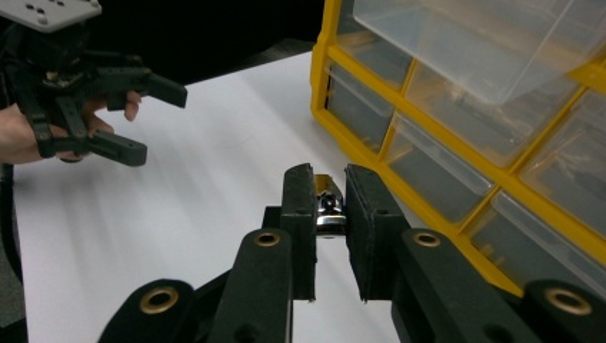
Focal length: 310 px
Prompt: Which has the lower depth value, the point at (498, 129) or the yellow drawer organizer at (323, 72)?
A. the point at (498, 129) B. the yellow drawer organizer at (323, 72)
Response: A

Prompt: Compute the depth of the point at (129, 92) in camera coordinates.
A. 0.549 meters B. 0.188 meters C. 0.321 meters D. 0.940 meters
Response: C

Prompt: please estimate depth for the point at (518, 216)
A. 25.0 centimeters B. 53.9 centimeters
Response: A

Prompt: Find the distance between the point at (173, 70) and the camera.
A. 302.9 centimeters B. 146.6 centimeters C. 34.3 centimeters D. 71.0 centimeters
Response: B

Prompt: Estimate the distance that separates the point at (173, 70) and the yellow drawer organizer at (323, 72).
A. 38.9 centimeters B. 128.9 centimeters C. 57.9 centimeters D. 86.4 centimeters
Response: B

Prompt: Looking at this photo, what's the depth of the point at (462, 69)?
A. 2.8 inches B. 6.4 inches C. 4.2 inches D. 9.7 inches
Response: B

